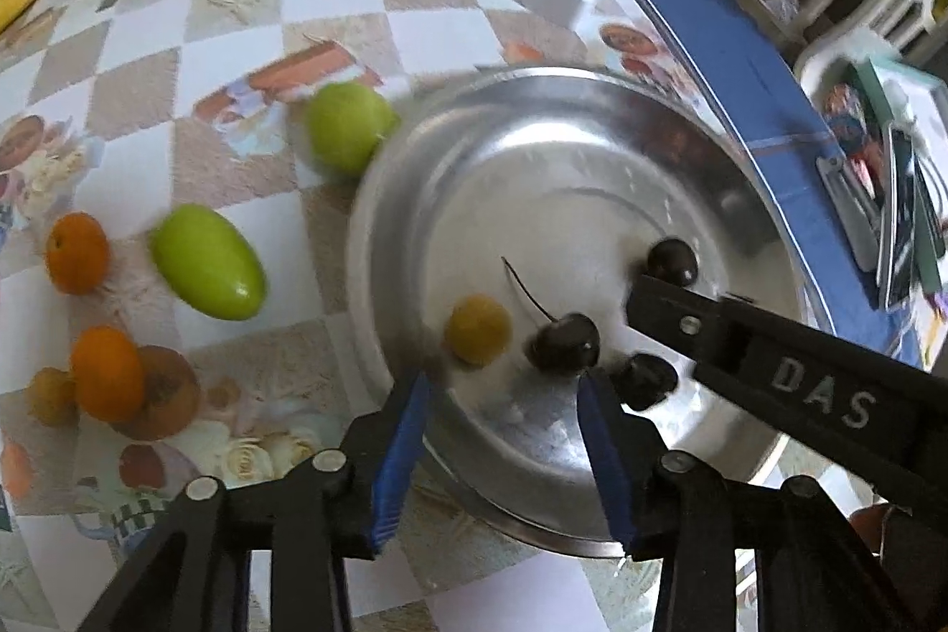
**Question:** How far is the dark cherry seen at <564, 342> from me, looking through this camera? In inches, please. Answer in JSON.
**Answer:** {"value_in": 6.8}

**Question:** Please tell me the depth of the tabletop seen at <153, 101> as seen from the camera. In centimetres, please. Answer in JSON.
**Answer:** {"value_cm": 17.6}

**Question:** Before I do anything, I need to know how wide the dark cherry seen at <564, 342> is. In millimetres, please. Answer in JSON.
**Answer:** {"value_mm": 32}

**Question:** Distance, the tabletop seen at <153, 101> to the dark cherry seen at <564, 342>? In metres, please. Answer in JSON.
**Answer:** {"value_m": 0.247}

